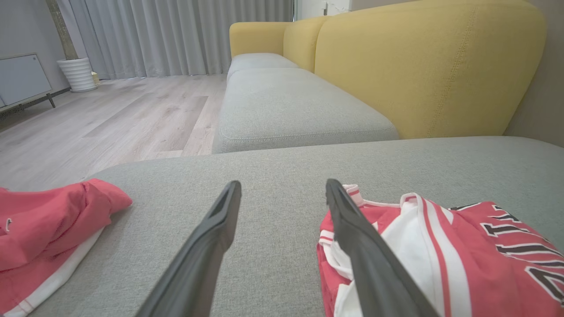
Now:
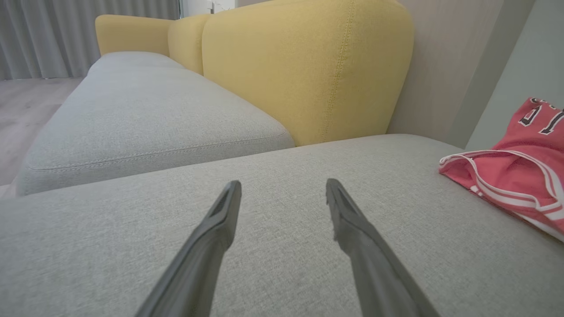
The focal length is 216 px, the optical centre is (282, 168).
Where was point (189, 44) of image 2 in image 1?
[304, 45]
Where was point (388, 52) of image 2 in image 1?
[511, 55]
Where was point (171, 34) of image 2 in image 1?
[286, 35]
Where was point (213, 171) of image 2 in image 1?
[343, 149]
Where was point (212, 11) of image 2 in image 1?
[325, 12]
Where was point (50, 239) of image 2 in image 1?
[270, 170]
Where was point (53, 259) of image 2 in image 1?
[276, 177]
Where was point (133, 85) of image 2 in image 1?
[270, 85]
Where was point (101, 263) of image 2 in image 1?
[299, 182]
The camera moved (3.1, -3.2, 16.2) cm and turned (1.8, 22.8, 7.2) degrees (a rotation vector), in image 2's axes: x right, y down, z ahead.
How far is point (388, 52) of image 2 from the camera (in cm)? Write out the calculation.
Match in image 1: (511, 55)
Lens distortion: too large to triangulate
Depth ≈ 53.2 cm
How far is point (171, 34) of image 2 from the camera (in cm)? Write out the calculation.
Match in image 1: (286, 35)
Lens distortion: small
Without the rotation = (286, 35) rotated by (-1.8, -22.8, -7.2) degrees = (179, 39)
Parallax in x = 179 − 171 = 8 px, too small to triangulate
Depth ≈ 195.4 cm
